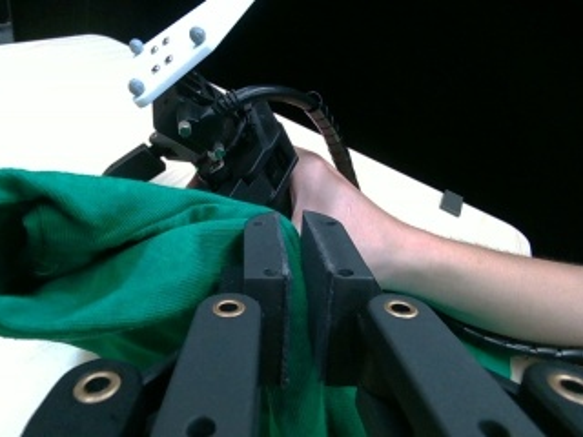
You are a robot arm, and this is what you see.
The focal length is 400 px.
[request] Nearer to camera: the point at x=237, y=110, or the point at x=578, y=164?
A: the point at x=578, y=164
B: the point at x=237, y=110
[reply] B
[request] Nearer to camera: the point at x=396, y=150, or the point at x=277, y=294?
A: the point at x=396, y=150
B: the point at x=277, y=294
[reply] B
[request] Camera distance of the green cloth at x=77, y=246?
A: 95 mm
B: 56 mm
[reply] A
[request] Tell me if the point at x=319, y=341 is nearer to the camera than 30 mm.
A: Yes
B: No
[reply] B
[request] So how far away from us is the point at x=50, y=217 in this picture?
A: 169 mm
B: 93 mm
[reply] B
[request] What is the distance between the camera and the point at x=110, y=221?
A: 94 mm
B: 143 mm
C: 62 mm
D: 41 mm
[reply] A
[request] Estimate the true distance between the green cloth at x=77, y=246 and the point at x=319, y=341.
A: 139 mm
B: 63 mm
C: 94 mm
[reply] B
